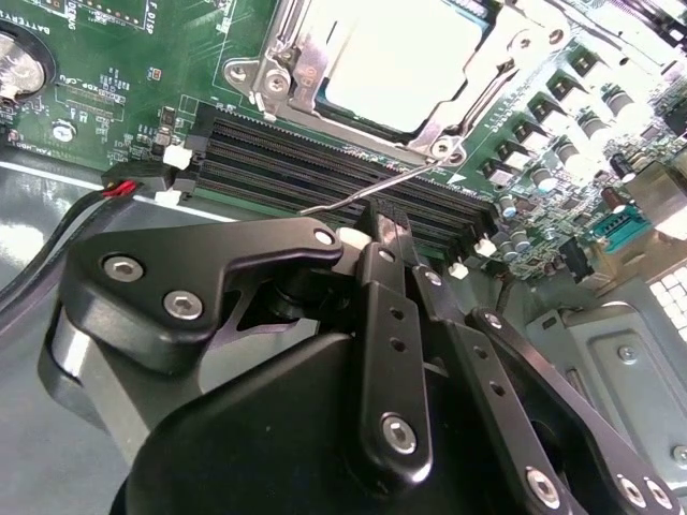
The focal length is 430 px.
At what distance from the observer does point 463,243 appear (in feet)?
0.701

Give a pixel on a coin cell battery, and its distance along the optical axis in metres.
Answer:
[16, 64], 0.131 metres

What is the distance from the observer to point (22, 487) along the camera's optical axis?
10.8 cm

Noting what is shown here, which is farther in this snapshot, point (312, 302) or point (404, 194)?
point (404, 194)

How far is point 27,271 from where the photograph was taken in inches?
4.79

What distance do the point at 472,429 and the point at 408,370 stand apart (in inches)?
0.61

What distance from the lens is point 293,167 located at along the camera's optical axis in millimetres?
172

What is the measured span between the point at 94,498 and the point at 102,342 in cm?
7.1

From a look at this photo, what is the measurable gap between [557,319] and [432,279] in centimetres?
13.1

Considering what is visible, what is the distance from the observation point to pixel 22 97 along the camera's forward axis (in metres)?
0.138

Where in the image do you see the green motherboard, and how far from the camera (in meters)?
[129, 64], 0.139 meters

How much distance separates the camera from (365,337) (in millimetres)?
83

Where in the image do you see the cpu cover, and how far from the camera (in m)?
(322, 38), 0.131 m

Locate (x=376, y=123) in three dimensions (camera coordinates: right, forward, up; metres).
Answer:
(0.013, 0.160, 0.050)

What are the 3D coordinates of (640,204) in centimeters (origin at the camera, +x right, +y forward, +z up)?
(13.8, 19.5, 2.4)

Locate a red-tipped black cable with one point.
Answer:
(119,190)

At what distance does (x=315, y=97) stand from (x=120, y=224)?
3.60 inches

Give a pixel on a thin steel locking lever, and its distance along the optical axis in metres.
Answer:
(398, 178), 0.181 metres

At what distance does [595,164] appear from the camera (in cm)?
19.2

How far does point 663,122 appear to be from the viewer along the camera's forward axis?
0.581 feet

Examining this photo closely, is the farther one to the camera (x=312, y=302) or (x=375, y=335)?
(x=312, y=302)
